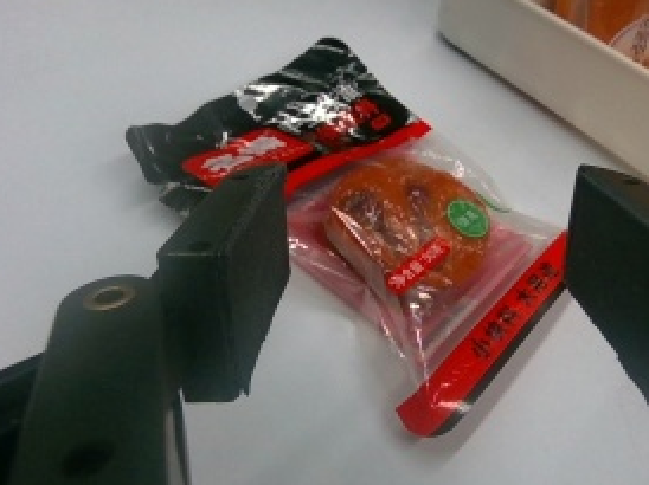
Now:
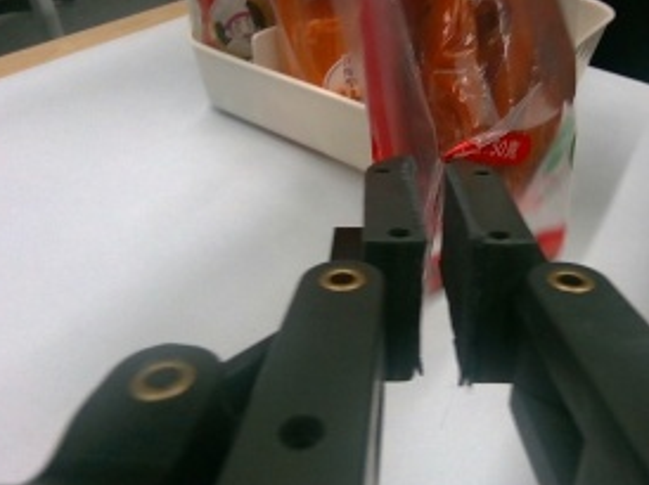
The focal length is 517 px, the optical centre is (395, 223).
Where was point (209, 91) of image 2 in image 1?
[442, 16]
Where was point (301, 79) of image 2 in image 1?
[588, 33]
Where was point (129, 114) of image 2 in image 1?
[348, 25]
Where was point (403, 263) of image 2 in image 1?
on the gripper
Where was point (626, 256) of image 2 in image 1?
out of view
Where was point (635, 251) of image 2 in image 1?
out of view
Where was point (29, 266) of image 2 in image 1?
hidden
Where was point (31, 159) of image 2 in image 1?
[252, 54]
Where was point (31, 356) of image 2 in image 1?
hidden
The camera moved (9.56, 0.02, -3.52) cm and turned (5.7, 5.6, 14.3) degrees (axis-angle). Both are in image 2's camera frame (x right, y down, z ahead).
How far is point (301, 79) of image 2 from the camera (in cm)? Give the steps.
Same point in image 1: (588, 33)
Lens distortion: small
Without the rotation = (588, 33) rotated by (-5.7, -5.6, -14.3) degrees = (484, 60)
Disparity in x = 484 - 301 = 183 px
Pixels from centre = 484 - 395 = 89 px
Depth = (focal length * move right - pixels from centre * move ahead) / disparity = (517 * 9.56 - 89 * (-3.52)) / 183 = (4942.52 - (-313.28)) / 183 = 5255.8 / 183 = 28.7 cm
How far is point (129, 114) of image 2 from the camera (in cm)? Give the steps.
Same point in image 1: (348, 25)
Lens distortion: small
Without the rotation = (348, 25) rotated by (-5.7, -5.6, -14.3) degrees = (258, 102)
Disparity in x = 258 - 129 = 129 px
Pixels from centre = 258 - 395 = -137 px
Depth = (focal length * move right - pixels from centre * move ahead) / disparity = (517 * 9.56 - (-137) * (-3.52)) / 129 = (4942.52 - 482.24) / 129 = 4460.28 / 129 = 34.6 cm
